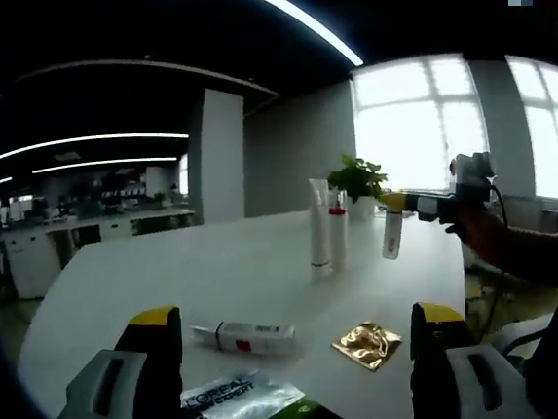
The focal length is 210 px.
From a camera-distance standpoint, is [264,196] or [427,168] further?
[264,196]

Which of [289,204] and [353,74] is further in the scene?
[289,204]

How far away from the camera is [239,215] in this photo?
10.247 feet

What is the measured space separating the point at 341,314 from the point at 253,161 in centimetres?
384.3

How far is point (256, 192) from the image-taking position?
388.4 centimetres

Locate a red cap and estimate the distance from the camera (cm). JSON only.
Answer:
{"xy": [337, 211], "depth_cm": 39.4}

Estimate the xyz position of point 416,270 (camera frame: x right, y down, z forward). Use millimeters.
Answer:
(284, 126, 347)

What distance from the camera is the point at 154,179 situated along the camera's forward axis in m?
4.351

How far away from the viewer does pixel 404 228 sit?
775mm

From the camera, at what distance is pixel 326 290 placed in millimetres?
321

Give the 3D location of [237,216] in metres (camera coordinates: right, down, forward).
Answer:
(-0.639, 0.110, 3.105)

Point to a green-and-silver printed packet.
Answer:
[240, 402]

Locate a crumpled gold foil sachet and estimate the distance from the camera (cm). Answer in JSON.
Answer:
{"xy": [366, 344], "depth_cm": 17.5}

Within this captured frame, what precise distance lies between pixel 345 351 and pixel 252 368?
0.320 feet

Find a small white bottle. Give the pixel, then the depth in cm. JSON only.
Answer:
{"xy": [391, 236], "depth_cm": 29.5}

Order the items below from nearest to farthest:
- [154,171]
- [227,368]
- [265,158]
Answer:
[227,368], [265,158], [154,171]

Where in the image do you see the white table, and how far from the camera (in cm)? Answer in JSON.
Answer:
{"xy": [147, 281], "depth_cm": 35.7}

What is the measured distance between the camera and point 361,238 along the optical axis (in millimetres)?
665

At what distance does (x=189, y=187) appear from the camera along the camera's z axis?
3.014m

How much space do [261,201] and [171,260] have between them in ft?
10.843

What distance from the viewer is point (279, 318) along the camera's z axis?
0.252 metres

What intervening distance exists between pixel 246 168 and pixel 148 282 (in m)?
3.852
